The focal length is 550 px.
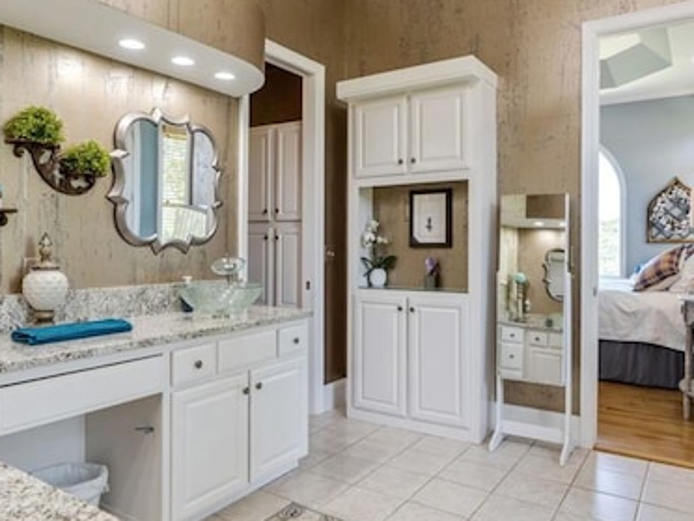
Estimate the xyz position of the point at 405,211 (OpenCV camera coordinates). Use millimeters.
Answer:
(429, -362, 4041)

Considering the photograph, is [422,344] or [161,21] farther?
[422,344]

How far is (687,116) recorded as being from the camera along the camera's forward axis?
6.61 m

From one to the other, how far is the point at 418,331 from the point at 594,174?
1458 millimetres

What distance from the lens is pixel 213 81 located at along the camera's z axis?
2.99 metres

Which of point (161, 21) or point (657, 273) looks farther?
point (657, 273)

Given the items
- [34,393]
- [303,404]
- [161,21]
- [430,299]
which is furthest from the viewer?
[430,299]

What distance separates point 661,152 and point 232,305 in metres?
6.15

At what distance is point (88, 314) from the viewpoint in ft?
8.31

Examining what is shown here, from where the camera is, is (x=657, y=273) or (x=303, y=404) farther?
(x=657, y=273)

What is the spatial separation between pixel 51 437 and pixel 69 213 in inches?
38.5

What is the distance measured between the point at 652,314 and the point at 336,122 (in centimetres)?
297

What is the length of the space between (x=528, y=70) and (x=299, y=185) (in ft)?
5.82

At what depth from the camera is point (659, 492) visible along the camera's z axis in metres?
2.81

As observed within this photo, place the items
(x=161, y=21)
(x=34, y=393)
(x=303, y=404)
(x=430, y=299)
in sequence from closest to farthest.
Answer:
(x=34, y=393) < (x=161, y=21) < (x=303, y=404) < (x=430, y=299)

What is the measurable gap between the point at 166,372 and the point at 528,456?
7.12 feet

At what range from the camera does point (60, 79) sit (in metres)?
2.40

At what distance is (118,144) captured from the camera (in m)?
2.63

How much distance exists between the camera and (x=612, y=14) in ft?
10.7

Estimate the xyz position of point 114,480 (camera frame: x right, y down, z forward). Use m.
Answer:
(-1.00, 0.94, 2.38)

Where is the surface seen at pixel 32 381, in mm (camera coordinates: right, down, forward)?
(-1029, 394, 1794)

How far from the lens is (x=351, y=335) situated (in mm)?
3842

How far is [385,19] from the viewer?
13.5ft
